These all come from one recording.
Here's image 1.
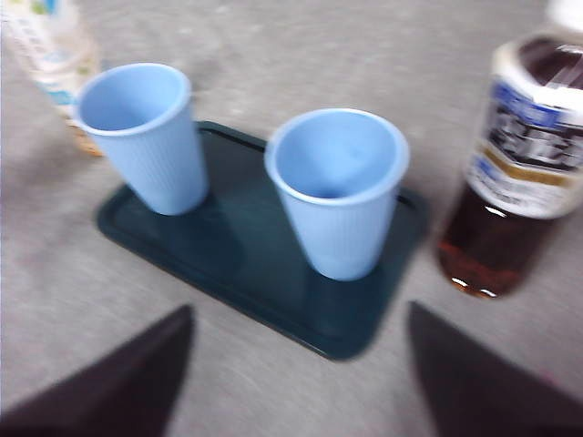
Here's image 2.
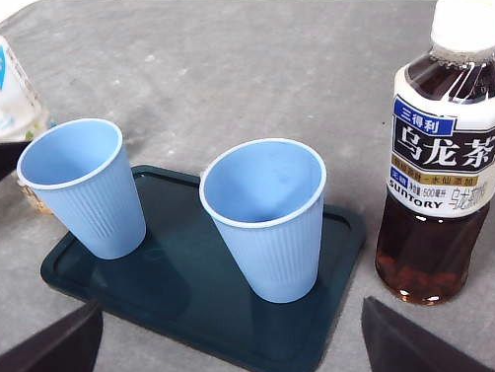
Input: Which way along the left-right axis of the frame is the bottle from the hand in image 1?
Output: Left.
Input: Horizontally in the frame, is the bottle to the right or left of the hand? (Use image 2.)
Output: Right.
